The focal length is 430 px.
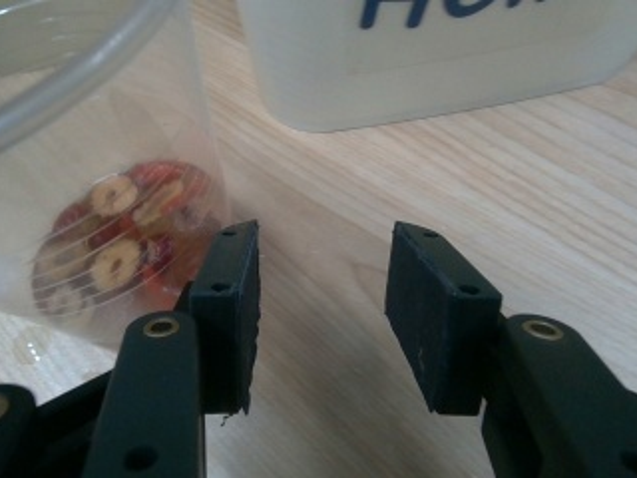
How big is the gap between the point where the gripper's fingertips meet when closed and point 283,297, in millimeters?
21

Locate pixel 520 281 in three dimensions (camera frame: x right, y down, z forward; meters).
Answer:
(0.057, 0.012, 0.127)

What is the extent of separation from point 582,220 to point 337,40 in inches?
3.55

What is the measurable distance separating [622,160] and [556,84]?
33 millimetres

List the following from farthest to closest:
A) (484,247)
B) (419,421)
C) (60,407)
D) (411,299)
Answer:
(484,247), (419,421), (411,299), (60,407)

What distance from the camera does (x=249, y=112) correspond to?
0.166 metres

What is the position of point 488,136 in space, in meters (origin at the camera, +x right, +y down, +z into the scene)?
(0.058, -0.035, 0.154)

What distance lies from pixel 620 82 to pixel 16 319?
220mm

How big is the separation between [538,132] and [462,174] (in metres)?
0.032

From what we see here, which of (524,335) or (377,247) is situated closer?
(524,335)

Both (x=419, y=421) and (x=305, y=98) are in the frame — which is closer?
(x=419, y=421)

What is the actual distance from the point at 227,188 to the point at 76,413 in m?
0.098

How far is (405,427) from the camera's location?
0.358ft

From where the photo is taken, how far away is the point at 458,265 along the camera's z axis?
0.266 ft

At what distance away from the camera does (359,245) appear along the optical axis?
13.5cm

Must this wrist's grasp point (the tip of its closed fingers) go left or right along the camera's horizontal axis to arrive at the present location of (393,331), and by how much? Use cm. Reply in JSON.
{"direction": "right", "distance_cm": 2.1}

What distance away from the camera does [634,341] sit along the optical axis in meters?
0.118

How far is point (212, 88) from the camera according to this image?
0.570 feet

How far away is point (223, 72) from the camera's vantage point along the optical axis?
178 millimetres

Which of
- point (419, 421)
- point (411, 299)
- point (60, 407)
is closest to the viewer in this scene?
point (60, 407)

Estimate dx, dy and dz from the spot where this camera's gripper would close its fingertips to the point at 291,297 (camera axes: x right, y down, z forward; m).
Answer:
(-0.007, 0.011, 0.015)

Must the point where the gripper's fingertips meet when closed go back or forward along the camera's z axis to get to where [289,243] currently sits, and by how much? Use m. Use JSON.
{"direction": "forward", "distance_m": 0.023}

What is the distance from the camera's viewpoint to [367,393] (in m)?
0.113

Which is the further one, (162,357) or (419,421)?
(419,421)

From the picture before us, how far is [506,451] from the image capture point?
6.8 centimetres

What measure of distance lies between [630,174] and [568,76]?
3.9 centimetres

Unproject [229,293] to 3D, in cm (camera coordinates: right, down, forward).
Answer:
(-1.5, 0.9, 7.0)
